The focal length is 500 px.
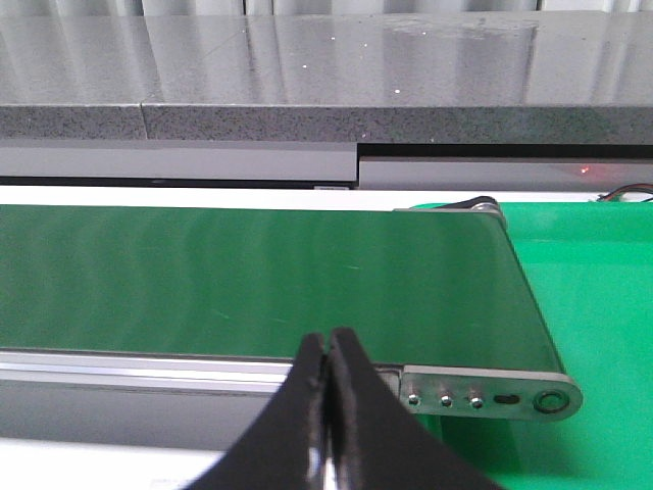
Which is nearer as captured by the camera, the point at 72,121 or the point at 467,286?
the point at 467,286

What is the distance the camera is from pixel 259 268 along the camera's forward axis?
311 mm

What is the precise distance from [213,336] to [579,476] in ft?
0.666

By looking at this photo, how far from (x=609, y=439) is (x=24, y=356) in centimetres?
31.4

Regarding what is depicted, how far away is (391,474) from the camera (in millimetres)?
62

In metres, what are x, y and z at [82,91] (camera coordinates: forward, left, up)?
(0.559, 0.266, 0.156)

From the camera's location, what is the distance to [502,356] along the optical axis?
243 millimetres

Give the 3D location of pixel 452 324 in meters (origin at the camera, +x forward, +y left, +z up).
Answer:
(0.264, -0.068, -0.048)

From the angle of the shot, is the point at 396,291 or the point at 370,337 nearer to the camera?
the point at 370,337

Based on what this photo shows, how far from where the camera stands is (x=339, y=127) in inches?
20.17

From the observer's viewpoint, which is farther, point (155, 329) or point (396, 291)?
point (396, 291)

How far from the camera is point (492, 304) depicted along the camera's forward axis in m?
0.276

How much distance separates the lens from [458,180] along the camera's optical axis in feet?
1.808

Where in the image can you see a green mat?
[593, 296]

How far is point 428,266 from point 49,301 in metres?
0.222

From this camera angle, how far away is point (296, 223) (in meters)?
0.356

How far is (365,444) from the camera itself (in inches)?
2.74

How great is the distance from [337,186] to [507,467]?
1.176 ft
